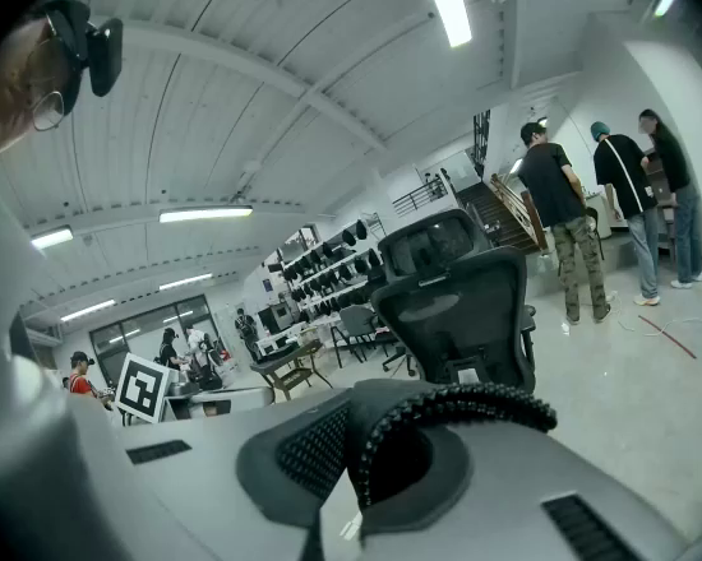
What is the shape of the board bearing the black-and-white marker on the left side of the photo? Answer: The board is square.
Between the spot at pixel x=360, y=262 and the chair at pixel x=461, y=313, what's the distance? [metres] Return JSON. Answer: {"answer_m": 2.13}
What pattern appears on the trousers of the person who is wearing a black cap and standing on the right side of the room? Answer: Camouflage
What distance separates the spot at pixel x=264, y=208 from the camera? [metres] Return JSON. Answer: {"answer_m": 3.09}
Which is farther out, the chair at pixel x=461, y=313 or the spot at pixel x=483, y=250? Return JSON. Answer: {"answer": "chair at pixel x=461, y=313"}
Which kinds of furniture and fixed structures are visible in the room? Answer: Chairs, tables, shelves, a staircase and ceiling lights
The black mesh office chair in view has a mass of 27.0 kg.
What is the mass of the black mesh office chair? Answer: 27.0 kg
